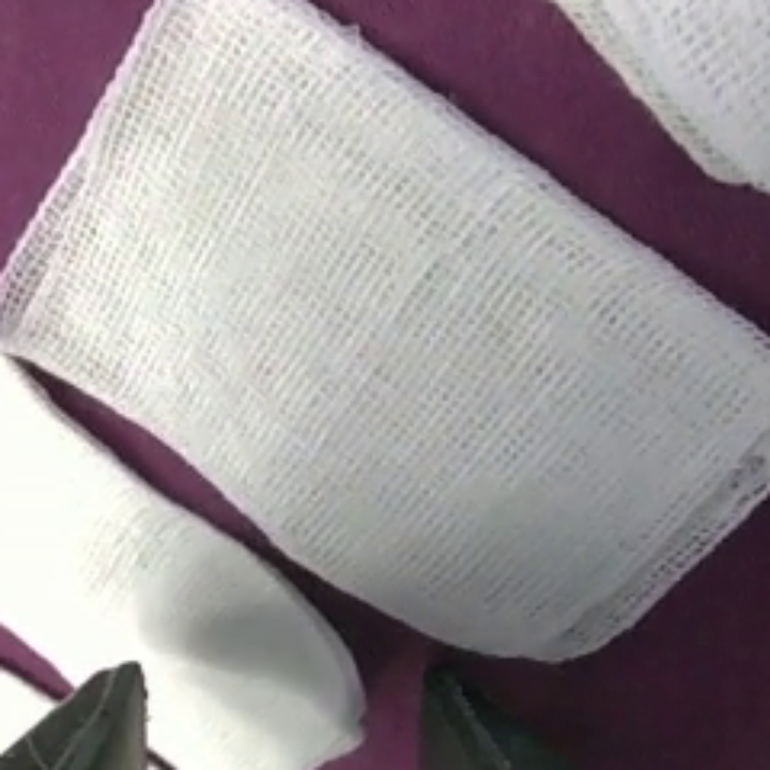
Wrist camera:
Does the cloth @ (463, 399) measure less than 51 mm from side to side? nope
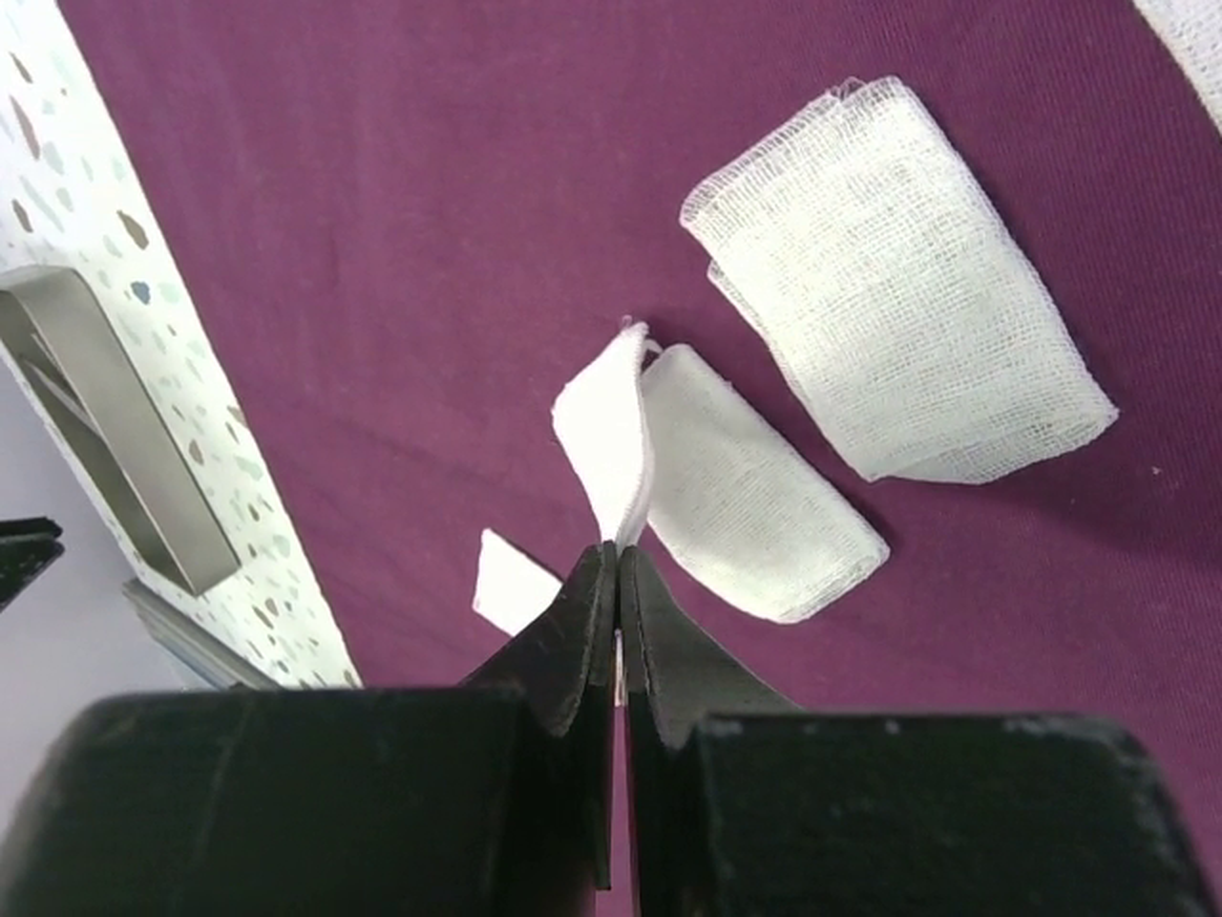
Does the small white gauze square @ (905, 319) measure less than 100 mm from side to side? yep
